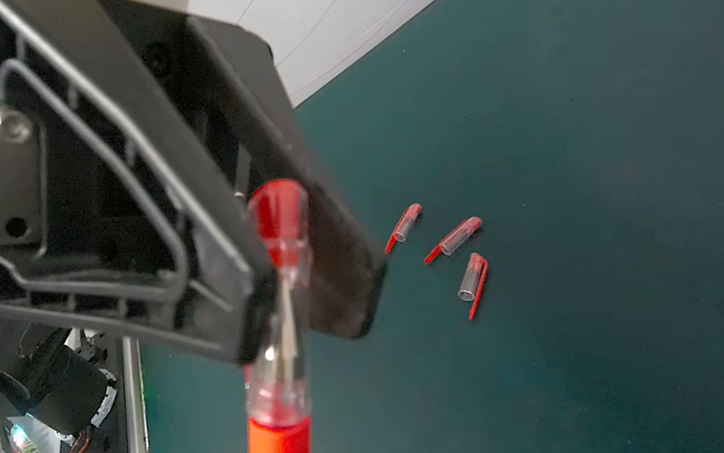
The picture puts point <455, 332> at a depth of 33.8 cm.
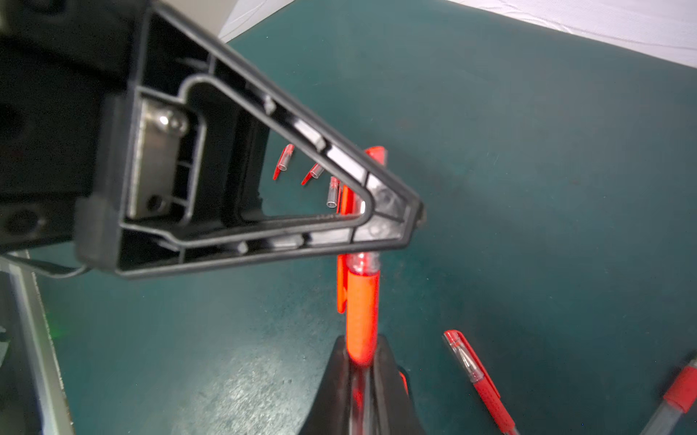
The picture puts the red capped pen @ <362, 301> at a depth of 7.5 cm.
